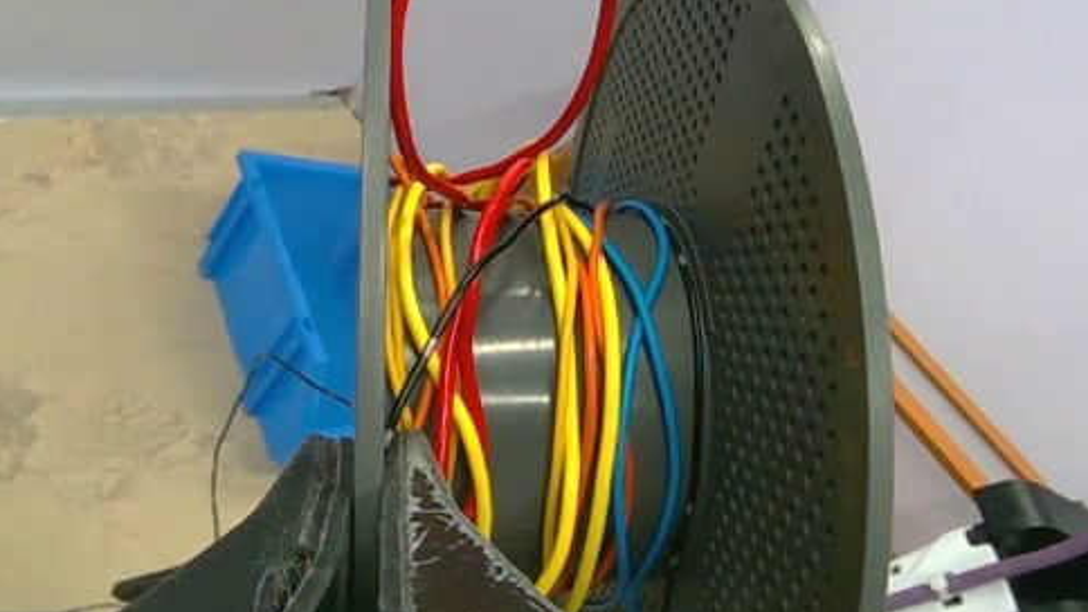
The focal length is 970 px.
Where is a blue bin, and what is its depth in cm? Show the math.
Position in the image: (279, 248)
Endpoints: (272, 457), (283, 156)
Size in pixels = sqrt((283 - 272)^2 + (457 - 156)^2) = 301 px
Real size: about 24.3 cm
Distance = focal length * real size / size in pixels = 970 * 24.3 / 301 = 78.3 cm
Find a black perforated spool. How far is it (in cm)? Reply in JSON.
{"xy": [715, 133], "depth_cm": 16.8}
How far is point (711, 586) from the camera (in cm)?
15.7
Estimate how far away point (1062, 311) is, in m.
0.70
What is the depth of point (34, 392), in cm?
66.4
